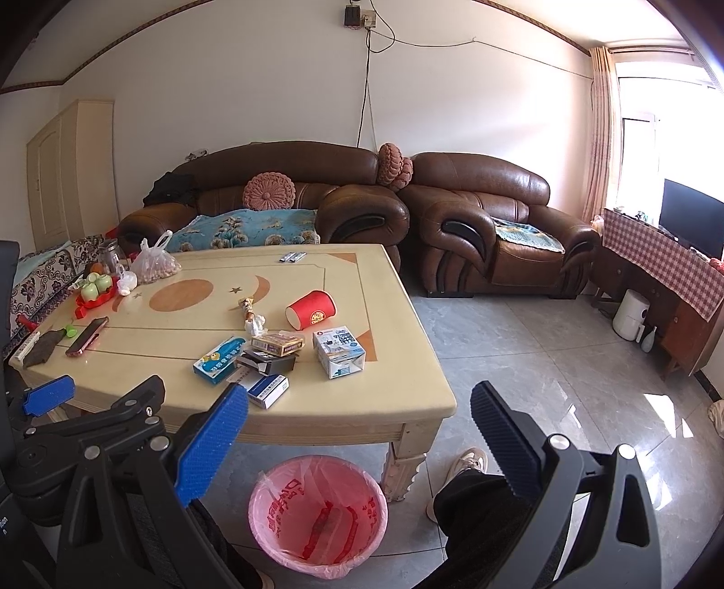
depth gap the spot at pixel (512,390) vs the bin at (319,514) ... 45 cm.
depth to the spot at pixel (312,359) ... 49 cm.
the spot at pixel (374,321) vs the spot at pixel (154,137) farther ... The spot at pixel (154,137).
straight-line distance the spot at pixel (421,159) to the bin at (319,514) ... 220 cm.
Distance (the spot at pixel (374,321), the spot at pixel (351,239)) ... 92 cm.
